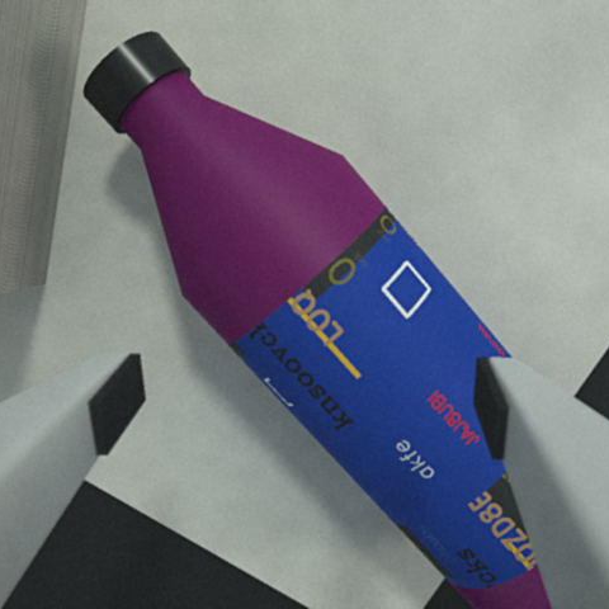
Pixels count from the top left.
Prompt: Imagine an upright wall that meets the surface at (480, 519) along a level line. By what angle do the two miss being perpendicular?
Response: 13°

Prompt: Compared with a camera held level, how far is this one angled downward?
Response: 83°

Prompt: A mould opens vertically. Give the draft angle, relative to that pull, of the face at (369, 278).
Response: 65°

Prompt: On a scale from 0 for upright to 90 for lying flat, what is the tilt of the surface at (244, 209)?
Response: 63°

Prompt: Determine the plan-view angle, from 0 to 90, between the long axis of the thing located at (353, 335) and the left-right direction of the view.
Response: 49°

